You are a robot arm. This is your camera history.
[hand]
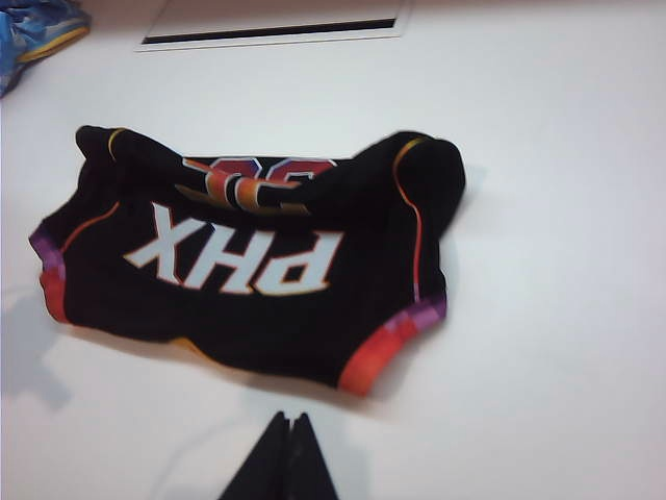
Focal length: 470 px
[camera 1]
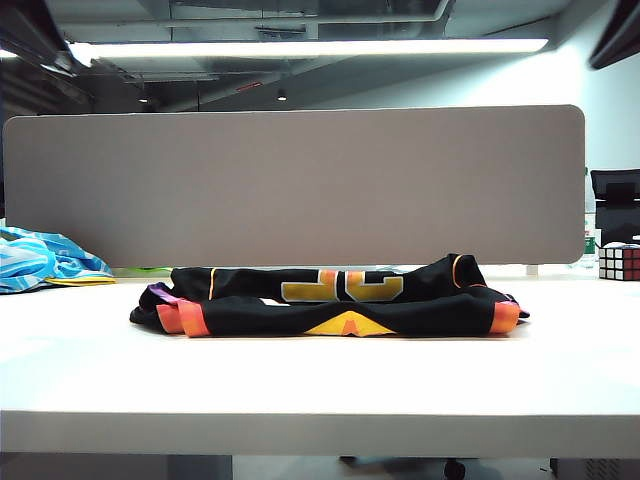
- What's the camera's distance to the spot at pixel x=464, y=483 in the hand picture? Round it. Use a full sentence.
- Looking through the camera, the spot at pixel x=464, y=483 in the hand picture is about 29 centimeters away.
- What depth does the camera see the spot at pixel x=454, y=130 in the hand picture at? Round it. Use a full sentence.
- Judging by eye, the spot at pixel x=454, y=130 in the hand picture is 43 centimeters from the camera.
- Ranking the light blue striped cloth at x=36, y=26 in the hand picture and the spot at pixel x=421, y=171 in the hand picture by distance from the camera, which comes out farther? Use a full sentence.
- Between the spot at pixel x=421, y=171 in the hand picture and the light blue striped cloth at x=36, y=26 in the hand picture, the one that lies farther from the camera is the light blue striped cloth at x=36, y=26 in the hand picture.
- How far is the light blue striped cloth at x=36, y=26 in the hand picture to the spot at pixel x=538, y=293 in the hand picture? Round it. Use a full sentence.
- Taking depth into account, the light blue striped cloth at x=36, y=26 in the hand picture and the spot at pixel x=538, y=293 in the hand picture are 83 centimeters apart.
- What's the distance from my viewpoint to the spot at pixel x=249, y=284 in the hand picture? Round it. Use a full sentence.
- The camera is separated from the spot at pixel x=249, y=284 in the hand picture by 40 centimeters.
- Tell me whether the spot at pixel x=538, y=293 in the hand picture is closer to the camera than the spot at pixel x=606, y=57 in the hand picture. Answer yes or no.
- Yes.
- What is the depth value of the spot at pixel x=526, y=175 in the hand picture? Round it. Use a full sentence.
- The image puts the spot at pixel x=526, y=175 in the hand picture at a depth of 38 centimeters.
